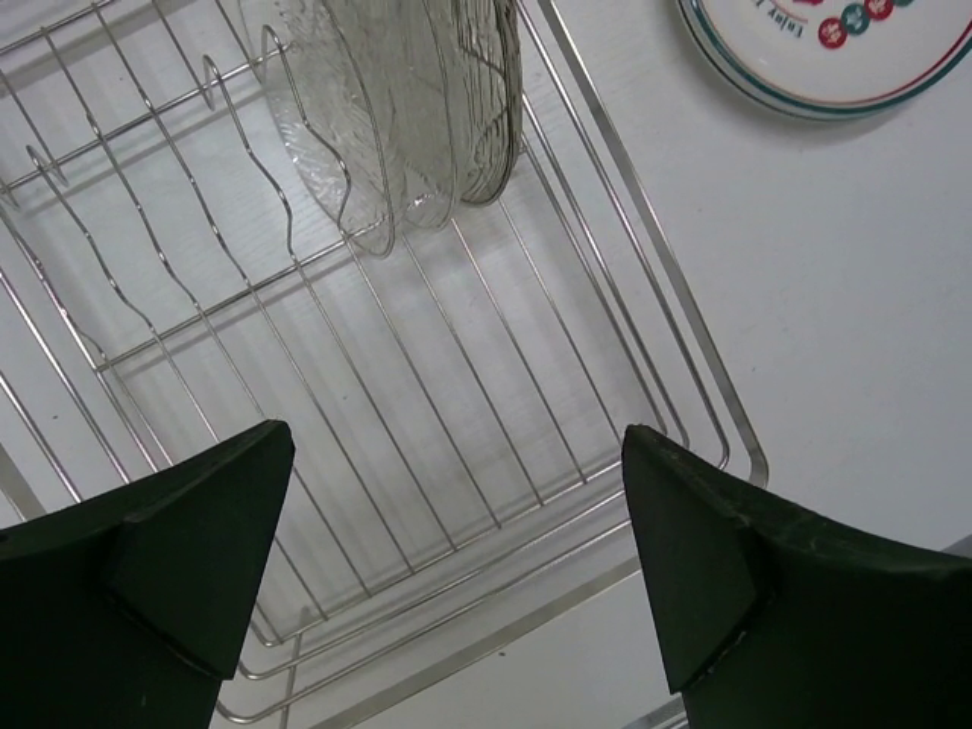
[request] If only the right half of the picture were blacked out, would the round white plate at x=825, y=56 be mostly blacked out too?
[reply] Yes.
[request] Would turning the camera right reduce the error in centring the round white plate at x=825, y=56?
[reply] Yes.
